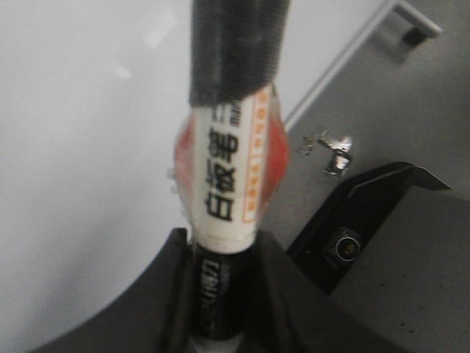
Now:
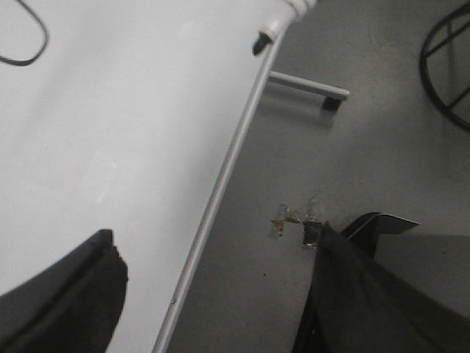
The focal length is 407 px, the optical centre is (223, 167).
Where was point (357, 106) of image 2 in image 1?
[438, 49]
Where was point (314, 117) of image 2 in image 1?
[389, 46]
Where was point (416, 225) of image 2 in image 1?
[448, 188]
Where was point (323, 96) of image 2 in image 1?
[409, 26]
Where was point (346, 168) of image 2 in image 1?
[398, 111]
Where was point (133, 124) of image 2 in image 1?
out of view
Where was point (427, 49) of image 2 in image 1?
out of view
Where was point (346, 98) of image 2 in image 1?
[435, 37]
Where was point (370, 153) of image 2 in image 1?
[429, 104]
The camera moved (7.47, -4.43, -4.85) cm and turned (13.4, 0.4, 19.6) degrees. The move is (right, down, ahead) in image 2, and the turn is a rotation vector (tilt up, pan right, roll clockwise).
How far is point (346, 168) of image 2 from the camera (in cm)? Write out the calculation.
Match in image 1: (398, 111)
Lens distortion: small
Without the rotation = (398, 111) rotated by (-13.4, -0.4, -19.6) degrees = (379, 151)
Parallax in x = 379 - 346 = 33 px
Pixels from centre = 379 - 223 = 156 px
Depth = (focal length × move right - pixels from centre × move ahead) / parallax = (407 × 7.47 - 156 × (-4.85)) / 33 = (3040.29 - (-756.6)) / 33 = 3796.89 / 33 = 115.1 cm
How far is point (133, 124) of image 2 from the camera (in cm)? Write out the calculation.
Match in image 1: out of view, so can't triangulate
Depth ≈ 35.2 cm
